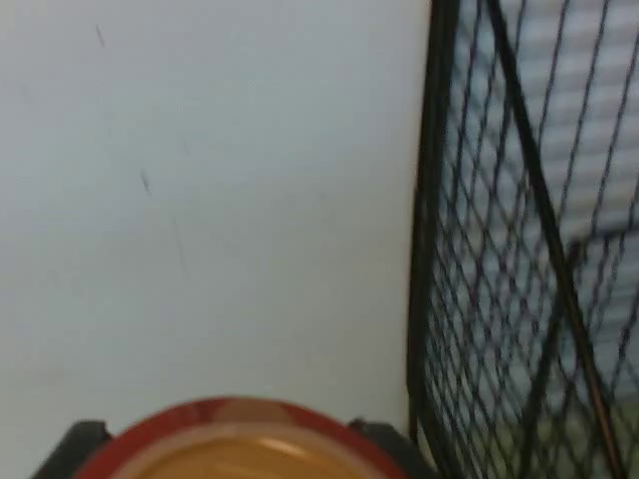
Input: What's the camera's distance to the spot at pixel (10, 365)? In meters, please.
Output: 0.325m
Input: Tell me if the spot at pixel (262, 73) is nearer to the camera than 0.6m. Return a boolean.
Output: true
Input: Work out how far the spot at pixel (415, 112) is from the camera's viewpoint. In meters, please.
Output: 0.296m
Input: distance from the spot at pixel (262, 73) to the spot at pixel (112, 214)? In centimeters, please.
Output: 6.7cm
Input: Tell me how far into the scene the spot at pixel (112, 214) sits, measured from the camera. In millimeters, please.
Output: 287mm
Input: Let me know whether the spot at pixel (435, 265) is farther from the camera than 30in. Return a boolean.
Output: false
